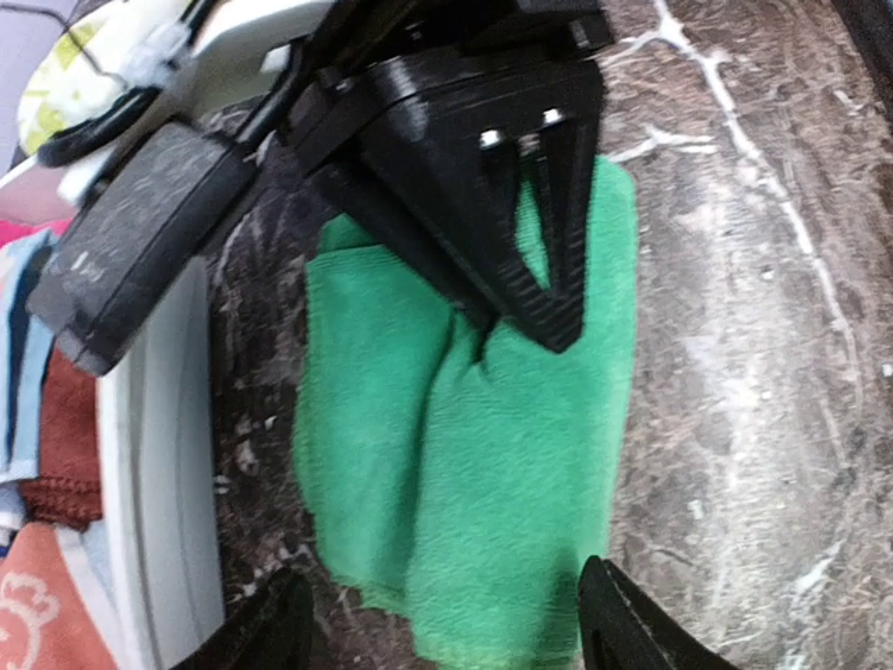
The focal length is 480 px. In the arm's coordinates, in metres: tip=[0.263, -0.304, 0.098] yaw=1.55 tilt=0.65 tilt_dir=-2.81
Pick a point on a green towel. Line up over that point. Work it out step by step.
Green towel: at (456, 454)
Spot straight below the gripper: (466, 564)
Gap right in the picture ≈ -0.004 m
Gap up in the picture ≈ 0.028 m
Picture right, in the arm's axes = (cos(yaw), sin(yaw)) = (cos(1.55), sin(1.55)) = (0.021, 1.000)
Picture up, in the arm's axes = (-sin(yaw), cos(yaw)) = (-1.000, 0.021)
Move = gap right × picture right + gap up × picture up = -0.004 × (0.021, 1.000) + 0.028 × (-1.000, 0.021) = (-0.028, -0.003) m
Goal = tip + move = (0.263, -0.304) + (-0.028, -0.003) = (0.235, -0.307) m
Distance to move = √((-0.028)² + (-0.003)²) = 0.028 m
Lined up already (within 0.02 m)? 0.028 ≥ 0.02, so no
